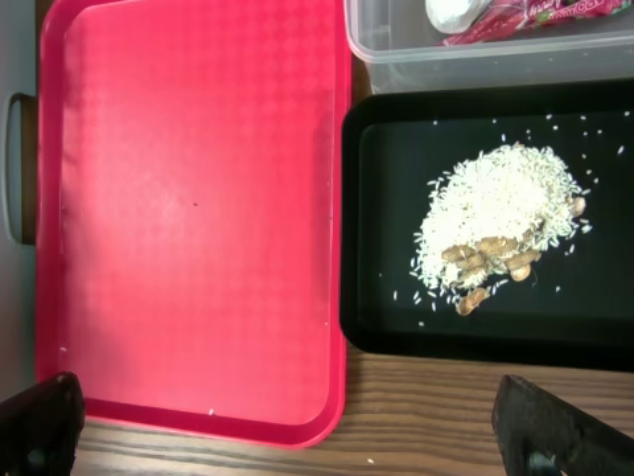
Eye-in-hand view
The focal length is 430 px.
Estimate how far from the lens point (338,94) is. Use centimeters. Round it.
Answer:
About 35 centimeters.
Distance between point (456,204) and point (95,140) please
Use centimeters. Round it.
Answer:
About 33 centimeters.
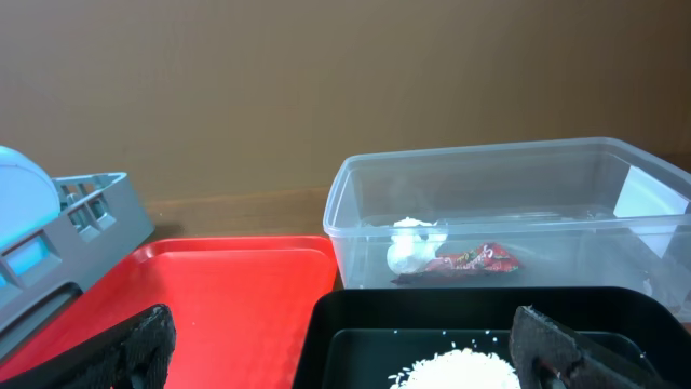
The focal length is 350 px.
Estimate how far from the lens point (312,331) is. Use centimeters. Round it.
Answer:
About 29 centimeters.
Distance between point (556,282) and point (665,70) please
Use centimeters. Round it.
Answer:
About 45 centimeters.
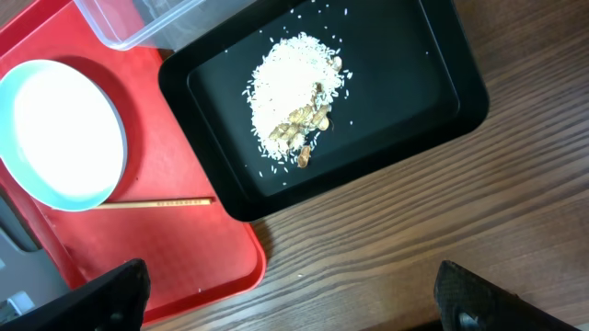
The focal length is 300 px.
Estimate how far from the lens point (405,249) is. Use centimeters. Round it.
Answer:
About 33 centimeters.
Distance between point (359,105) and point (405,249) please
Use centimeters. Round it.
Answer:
About 17 centimeters.
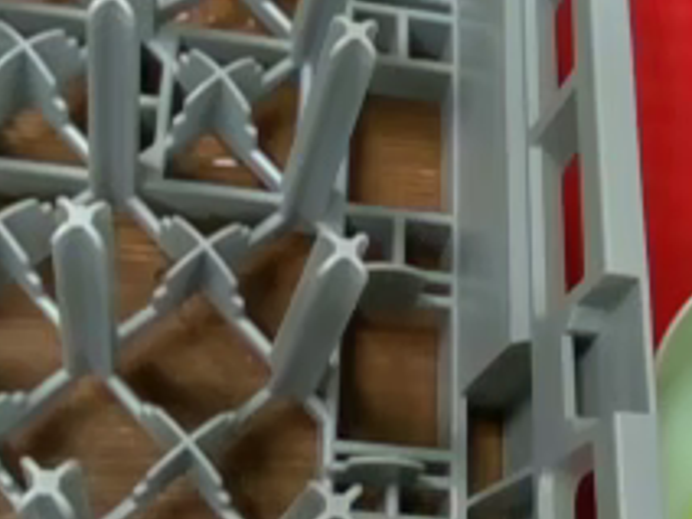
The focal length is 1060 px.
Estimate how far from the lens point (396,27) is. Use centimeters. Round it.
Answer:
About 33 centimeters.
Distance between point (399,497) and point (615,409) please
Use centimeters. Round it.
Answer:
About 8 centimeters.
